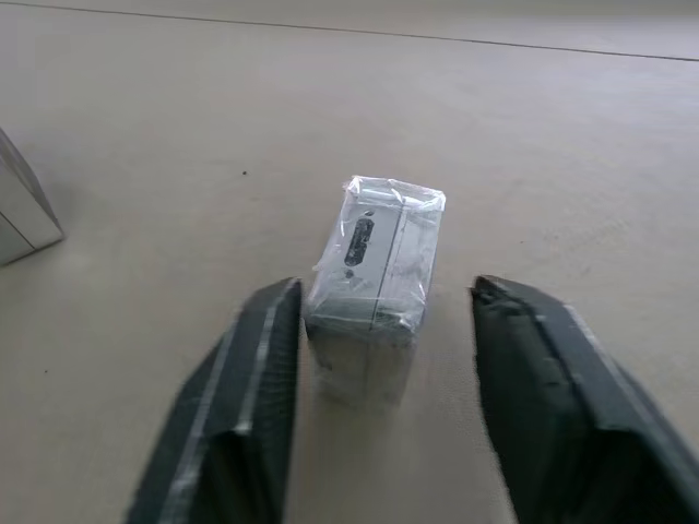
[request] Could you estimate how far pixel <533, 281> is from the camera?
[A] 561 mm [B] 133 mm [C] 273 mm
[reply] [B]
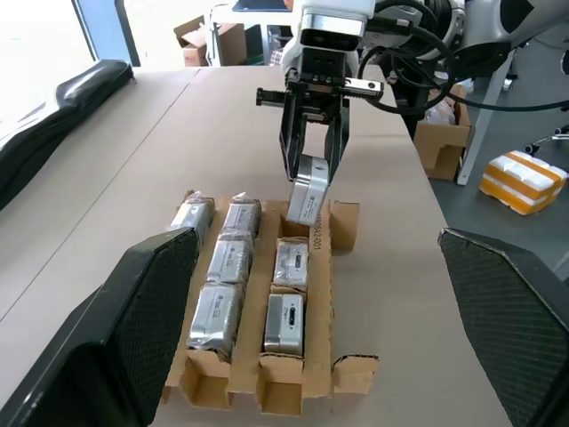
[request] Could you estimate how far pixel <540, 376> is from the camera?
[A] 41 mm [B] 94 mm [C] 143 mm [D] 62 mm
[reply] [D]
